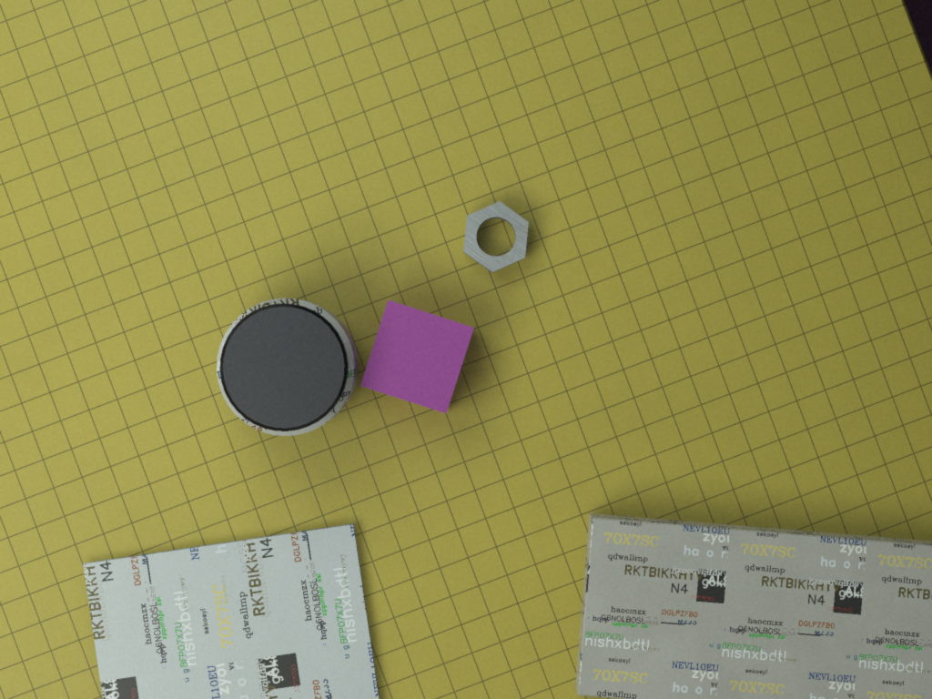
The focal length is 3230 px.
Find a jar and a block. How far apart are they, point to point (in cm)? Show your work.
Jar: at (287, 367), depth ≈ 193.2 cm
Block: at (417, 356), depth ≈ 197.1 cm
Gap across the image ≈ 7.7 cm
Depth gap = 197.1 - 193.2 = 3.9 cm
Total distance = sqrt(gap across the image^2 + depth gap^2) = sqrt(7.7^2 + 3.9^2) = 8.6 cm
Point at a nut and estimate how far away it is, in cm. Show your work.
Position in the image: (506, 216)
Edge pixels: (463, 251), (528, 222)
Apparent size = sqrt((528 - 463)^2 + (251 - 222)^2) = 71 px
True size ≈ 4.4 cm
Depth = focal length * true size / apparent size = 3230 * 4.4 / 71 = 200.2 cm
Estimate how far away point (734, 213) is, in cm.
202.6
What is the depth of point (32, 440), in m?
2.03
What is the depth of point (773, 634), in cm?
198.0
